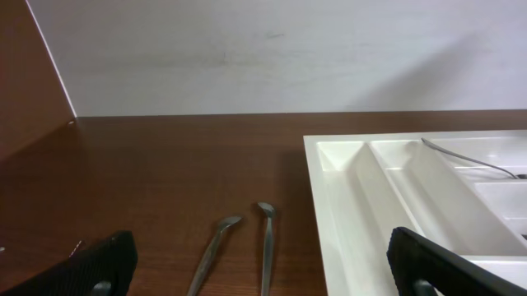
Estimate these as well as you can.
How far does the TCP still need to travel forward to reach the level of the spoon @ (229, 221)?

Around 190 mm.

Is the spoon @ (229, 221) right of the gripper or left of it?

Left.

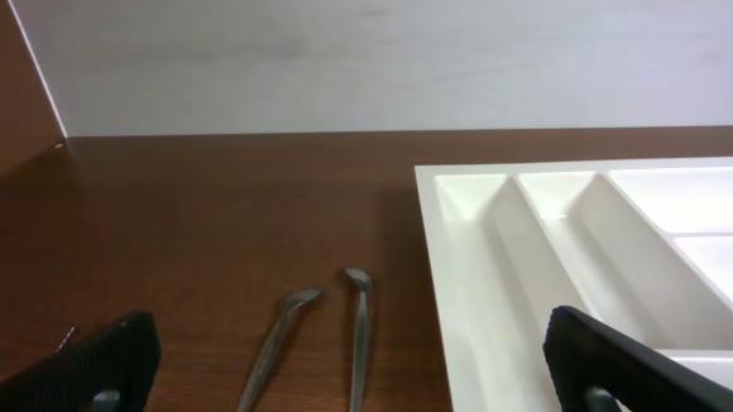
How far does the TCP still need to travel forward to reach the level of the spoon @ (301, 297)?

Around 191 mm.

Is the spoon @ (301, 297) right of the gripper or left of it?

Left.

